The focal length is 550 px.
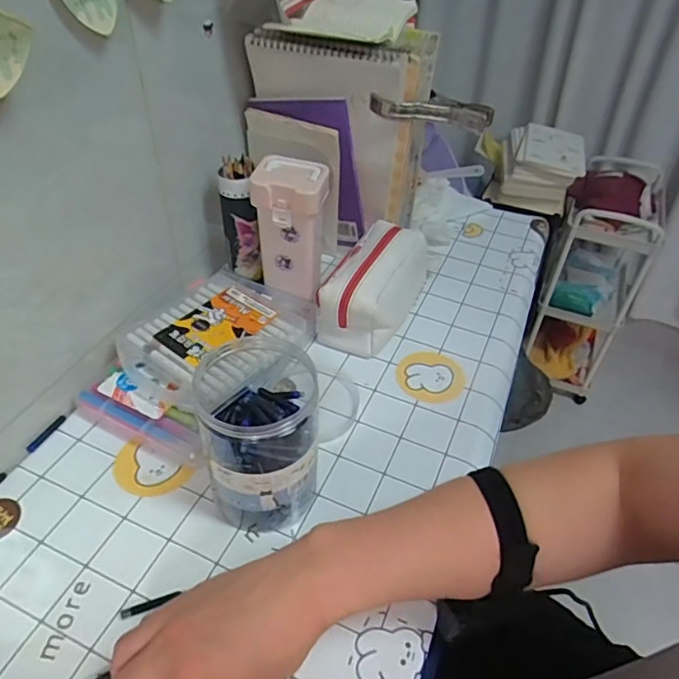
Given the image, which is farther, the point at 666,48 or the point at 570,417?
the point at 666,48

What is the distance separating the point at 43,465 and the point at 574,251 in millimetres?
1544

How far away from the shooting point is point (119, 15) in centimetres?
47.7

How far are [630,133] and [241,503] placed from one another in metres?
2.301

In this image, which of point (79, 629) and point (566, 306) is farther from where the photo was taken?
point (566, 306)

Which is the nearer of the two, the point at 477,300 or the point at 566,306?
the point at 477,300

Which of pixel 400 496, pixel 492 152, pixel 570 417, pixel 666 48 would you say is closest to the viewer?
pixel 400 496

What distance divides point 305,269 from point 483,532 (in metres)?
0.418

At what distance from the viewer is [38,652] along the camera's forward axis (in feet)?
1.373

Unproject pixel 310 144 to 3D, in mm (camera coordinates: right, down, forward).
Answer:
(-38, -253, 713)

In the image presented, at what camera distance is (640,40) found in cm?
203.2

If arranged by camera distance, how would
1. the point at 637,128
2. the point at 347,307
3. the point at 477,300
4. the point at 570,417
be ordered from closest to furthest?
the point at 347,307 < the point at 477,300 < the point at 570,417 < the point at 637,128

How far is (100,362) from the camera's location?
1.966 feet

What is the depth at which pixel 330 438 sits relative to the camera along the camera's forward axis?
22.80 inches

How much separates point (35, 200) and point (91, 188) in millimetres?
72

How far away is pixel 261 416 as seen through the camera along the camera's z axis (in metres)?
0.470

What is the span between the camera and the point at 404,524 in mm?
376

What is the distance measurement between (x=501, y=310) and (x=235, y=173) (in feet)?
1.301

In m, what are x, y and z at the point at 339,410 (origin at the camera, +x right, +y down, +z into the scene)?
(0.000, 0.079, 0.608)

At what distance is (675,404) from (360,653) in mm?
1647

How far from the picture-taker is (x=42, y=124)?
462mm

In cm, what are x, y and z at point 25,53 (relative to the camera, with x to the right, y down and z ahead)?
(-21.9, -19.9, 38.2)

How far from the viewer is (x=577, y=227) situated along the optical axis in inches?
54.17
